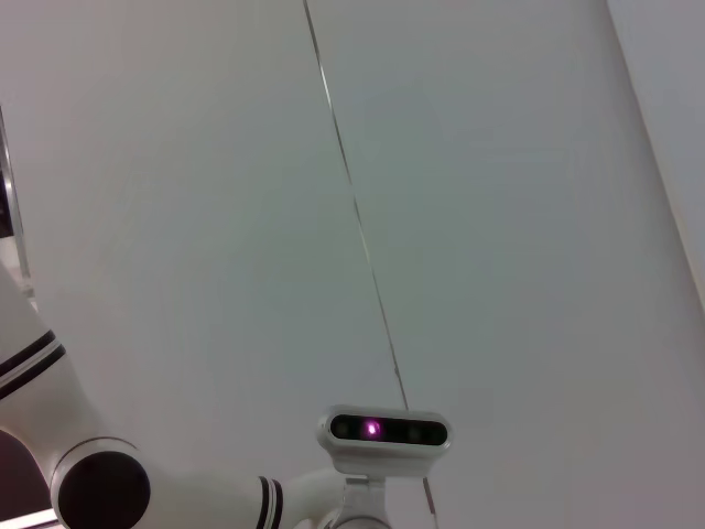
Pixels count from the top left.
- What's the depth to pixel [640, 137]? In centimeters, please.
- 93.0 cm
- What's the as-the-crow-flies distance from pixel [394, 354] to pixel [680, 411]? In centimeters, please.
- 37.7 cm
- Any idea how far pixel [69, 62] is from pixel [230, 449]? In centimeters, please.
- 55.8 cm
- Where along the depth axis is pixel [208, 440], counting from the camera? In centimeters, please.
- 83.0 cm
